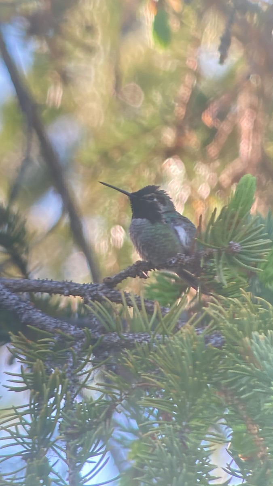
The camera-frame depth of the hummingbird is 409 millimetres.
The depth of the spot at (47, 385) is 251 millimetres.
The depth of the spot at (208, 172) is 450 millimetres.
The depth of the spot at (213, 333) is 264 millimetres.
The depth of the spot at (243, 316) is 248 millimetres.
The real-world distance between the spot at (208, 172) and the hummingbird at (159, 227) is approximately 62 millimetres.
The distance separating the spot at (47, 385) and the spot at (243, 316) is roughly 71 millimetres.
